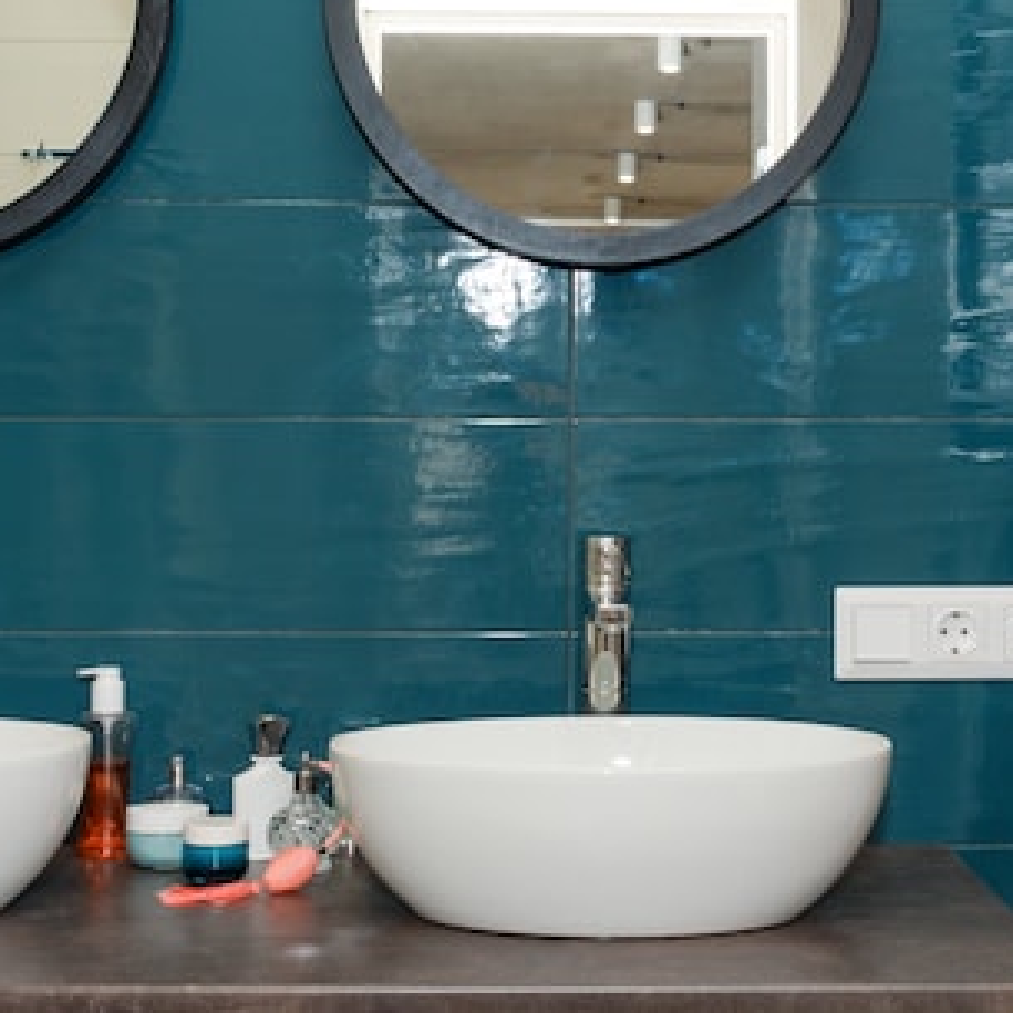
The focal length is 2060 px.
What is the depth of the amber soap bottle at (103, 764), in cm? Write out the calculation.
Opposite edges: (104, 665), (103, 863)
True span ≈ 18.5 cm
Span in pixels = √((104 − 103)² + (863 − 665)²) = 198 px
Depth = focal length × true span ÷ span in pixels = 2060 × 18.5 ÷ 198 = 192.5 cm
